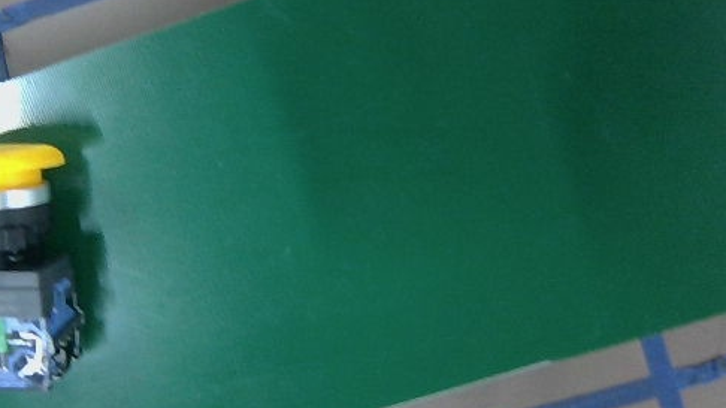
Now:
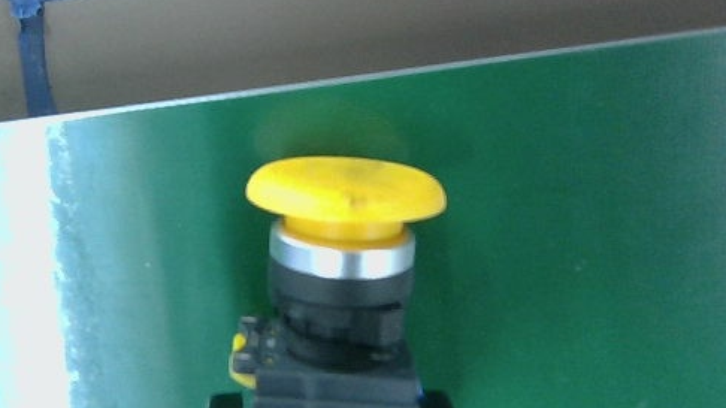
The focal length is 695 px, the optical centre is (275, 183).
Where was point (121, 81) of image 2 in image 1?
hidden
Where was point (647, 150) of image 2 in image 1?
[380, 32]
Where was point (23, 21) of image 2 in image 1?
out of view
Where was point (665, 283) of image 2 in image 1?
[414, 119]
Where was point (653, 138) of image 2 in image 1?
[382, 24]
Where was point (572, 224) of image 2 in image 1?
[342, 91]
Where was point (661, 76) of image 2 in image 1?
out of view
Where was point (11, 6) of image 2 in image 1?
out of view
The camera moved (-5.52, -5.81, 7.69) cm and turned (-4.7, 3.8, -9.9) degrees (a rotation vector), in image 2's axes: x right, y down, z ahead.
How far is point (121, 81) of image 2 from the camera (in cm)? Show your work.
Match in image 1: hidden, so can't triangulate
Depth ≈ 22.9 cm
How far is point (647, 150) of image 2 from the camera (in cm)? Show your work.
Match in image 1: (380, 32)
Lens distortion: small
Without the rotation = (380, 32) rotated by (4.7, -3.8, 9.9) degrees = (365, -10)
Parallax in x = 365 − 647 = -282 px
Pixels from centre = 365 − 275 = 90 px
Depth = (focal length × move right − pixels from centre × move ahead) / parallax = (695 × (-5.52) − 90 × 7.69) / (-282) = (-3836.4 − 692.1) / (-282) = -4528.5 / (-282) = 16.1 cm
